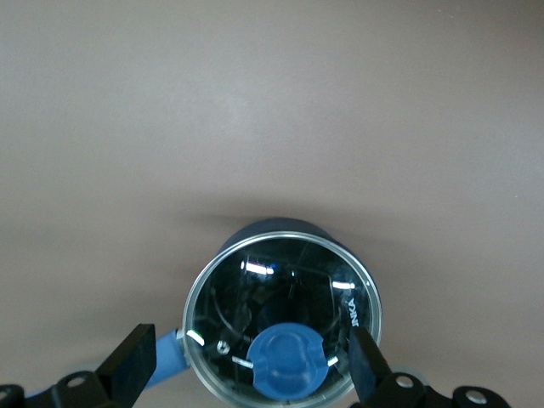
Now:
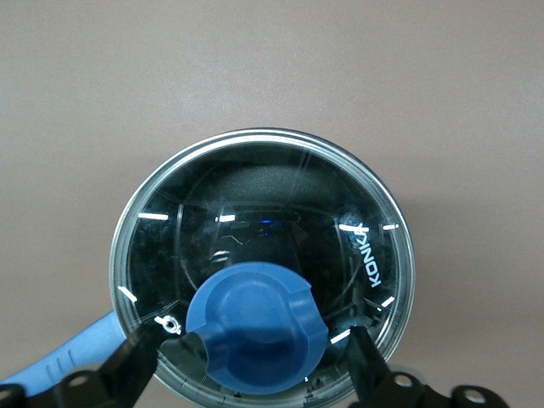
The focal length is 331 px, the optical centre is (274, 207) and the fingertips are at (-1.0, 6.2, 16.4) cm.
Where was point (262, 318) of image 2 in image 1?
[290, 355]
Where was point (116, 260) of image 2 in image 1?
[188, 313]
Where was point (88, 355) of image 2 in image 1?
[162, 368]
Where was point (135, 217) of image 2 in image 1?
[201, 286]
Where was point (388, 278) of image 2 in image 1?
[364, 321]
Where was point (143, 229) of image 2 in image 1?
[207, 289]
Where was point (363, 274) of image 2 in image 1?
[346, 320]
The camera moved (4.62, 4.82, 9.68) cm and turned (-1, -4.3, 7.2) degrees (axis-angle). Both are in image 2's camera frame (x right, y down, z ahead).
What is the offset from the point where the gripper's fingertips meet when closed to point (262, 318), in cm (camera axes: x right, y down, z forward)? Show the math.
Same point in image 1: (290, 355)
Lens distortion: small
With the camera's turn undone = (290, 355) rotated by (1, 4.3, -7.2) degrees = (333, 345)
Shift in x = 333 - 262 = 71 px
Pixels from centre = 333 - 274 = 59 px
Depth = (focal length · move right - pixels from centre · move ahead) / shift = (331 · 4.62 - 59 · 9.68) / 71 = (1529.22 - 571.12) / 71 = 958.1 / 71 = 13.5 cm
Right of the camera = (x - centre x) · depth / focal length = (262 - 274) · 13.5 / 331 = -0.5 cm
Down from the camera = (y - centre y) · depth / focal length = (318 - 207) · 13.5 / 331 = 4.5 cm
Offset = (right, down, depth) - fingertips = (-0.5, 4.5, 13.5) - (-1.0, 6.2, 16.4) = (0.5, -1.7, -2.9) cm
Would closing now pinch that exact spot? no
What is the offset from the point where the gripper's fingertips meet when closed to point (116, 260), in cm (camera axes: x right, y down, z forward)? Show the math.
Same point in image 1: (188, 313)
Lens distortion: small
With the camera's turn undone = (188, 313) rotated by (1, 4.3, -7.2) degrees = (228, 313)
Shift in x = 228 - 116 = 112 px
Pixels from centre = 228 - 274 = -46 px
Depth = (focal length · move right - pixels from centre · move ahead) / shift = (331 · 4.62 - (-46) · 9.68) / 112 = (1529.22 - (-445.28)) / 112 = 1974.5 / 112 = 17.6 cm
Right of the camera = (x - centre x) · depth / focal length = (116 - 274) · 17.6 / 331 = -8.4 cm
Down from the camera = (y - centre y) · depth / focal length = (260 - 207) · 17.6 / 331 = 2.8 cm
Offset = (right, down, depth) - fingertips = (-8.4, 2.8, 17.6) - (-1.0, 6.2, 16.4) = (-7.4, -3.4, 1.2) cm
Would closing now pinch that exact spot? no
